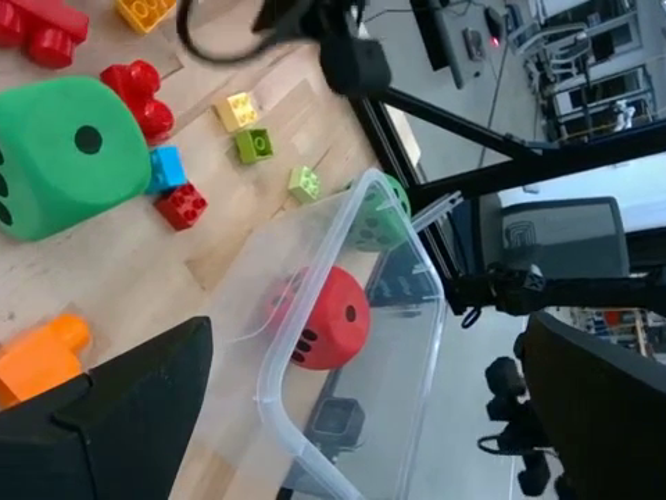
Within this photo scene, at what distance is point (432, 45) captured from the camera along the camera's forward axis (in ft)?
3.381

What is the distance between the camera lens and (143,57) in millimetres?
397

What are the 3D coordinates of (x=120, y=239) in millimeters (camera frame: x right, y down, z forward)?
(-167, -8, 348)

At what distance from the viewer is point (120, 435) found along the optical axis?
0.067 metres

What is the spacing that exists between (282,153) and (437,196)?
0.322 metres

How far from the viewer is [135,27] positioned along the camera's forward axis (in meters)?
0.377

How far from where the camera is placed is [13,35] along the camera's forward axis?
0.945 ft

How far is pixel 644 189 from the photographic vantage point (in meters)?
3.287

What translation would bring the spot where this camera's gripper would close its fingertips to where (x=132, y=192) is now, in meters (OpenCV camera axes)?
(-0.133, -0.056, 0.168)

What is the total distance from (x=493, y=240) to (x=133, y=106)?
6.939 feet

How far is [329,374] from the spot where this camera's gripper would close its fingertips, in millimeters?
444

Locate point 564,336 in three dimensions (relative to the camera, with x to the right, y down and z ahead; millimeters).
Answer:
(46, 17, 90)

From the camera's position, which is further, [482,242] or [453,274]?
[482,242]

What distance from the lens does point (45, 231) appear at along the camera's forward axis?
25.7 cm

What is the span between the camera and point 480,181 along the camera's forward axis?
71.7 centimetres

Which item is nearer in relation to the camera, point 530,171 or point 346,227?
point 346,227

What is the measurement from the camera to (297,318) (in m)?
0.282

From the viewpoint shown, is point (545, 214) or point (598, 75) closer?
point (545, 214)

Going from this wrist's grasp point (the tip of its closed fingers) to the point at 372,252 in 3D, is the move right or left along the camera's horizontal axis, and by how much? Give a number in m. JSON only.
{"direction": "right", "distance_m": 0.034}

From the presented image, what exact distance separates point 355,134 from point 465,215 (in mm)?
1565

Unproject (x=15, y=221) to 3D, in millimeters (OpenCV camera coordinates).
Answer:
(-188, -17, 261)

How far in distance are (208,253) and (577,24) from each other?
5701 millimetres

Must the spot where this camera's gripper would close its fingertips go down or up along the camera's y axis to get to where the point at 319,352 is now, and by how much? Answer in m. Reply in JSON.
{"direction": "down", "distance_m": 0.080}

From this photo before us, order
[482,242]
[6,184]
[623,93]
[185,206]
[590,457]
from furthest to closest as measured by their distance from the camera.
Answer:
1. [623,93]
2. [482,242]
3. [185,206]
4. [6,184]
5. [590,457]

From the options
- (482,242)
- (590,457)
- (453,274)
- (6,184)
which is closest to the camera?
(590,457)

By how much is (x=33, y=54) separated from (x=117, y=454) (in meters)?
0.343

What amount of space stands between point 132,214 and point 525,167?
558 millimetres
